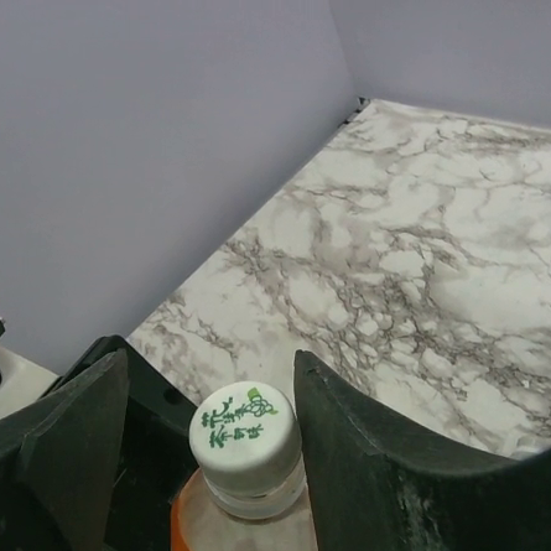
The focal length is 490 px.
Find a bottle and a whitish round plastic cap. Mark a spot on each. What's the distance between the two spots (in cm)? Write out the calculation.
Bottle: pixel (242, 514), depth: about 13.7 cm
Whitish round plastic cap: pixel (244, 436), depth: about 12.4 cm
Difference in the image plane: about 2.6 cm
Depth difference = 13.7 - 12.4 = 1.3 cm
Total distance = sqrt(difference in the image plane^2 + depth difference^2) = sqrt(2.6^2 + 1.3^2) = 2.9 cm
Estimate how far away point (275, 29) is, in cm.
71.7
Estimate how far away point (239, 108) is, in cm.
73.9
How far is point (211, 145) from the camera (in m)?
0.74
